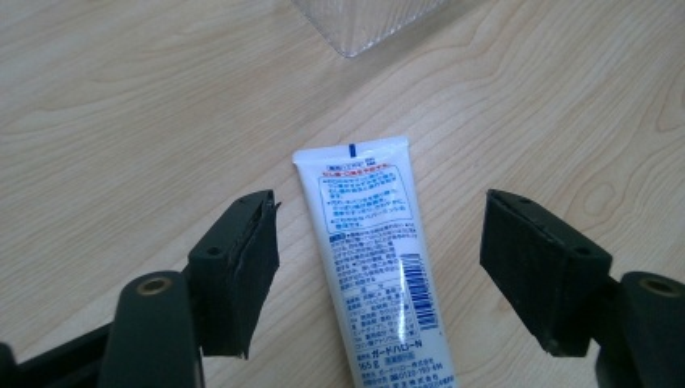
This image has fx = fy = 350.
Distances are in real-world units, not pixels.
What's the spatial distance between the point at (25, 39) and the point at (25, 16)?
16 mm.
What is the distance between the camera and the white tube at (372, 267)?
149 mm.
what is distance of the point at (209, 128) to the camera
191 mm.
What's the depth of the point at (262, 156) in this frame?
189 mm.
Work out whether the point at (663, 261) or the point at (417, 265) is the more distant one.
The point at (663, 261).
what is distance of the point at (25, 16) to the camera
202 mm.
